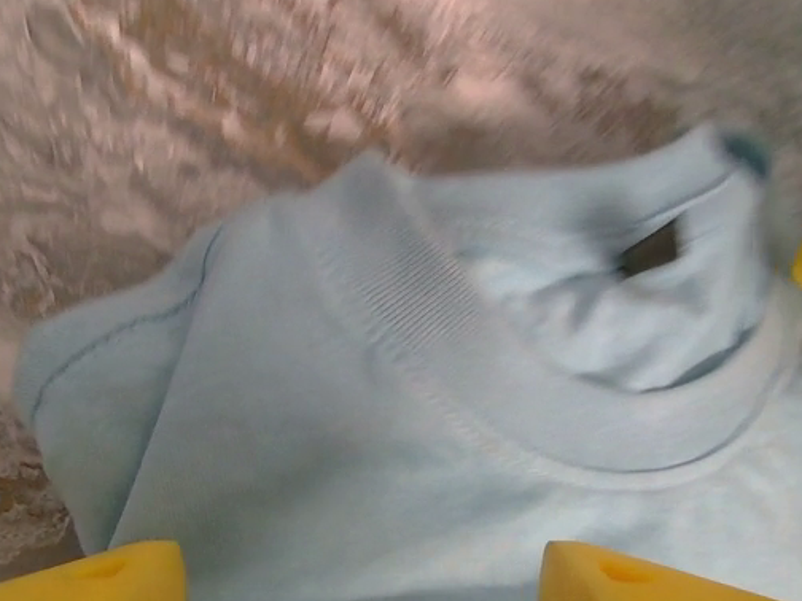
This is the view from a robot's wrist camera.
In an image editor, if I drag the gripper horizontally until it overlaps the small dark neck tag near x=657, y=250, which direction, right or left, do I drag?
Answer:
Right
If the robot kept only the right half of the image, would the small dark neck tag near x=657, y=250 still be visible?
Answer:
Yes
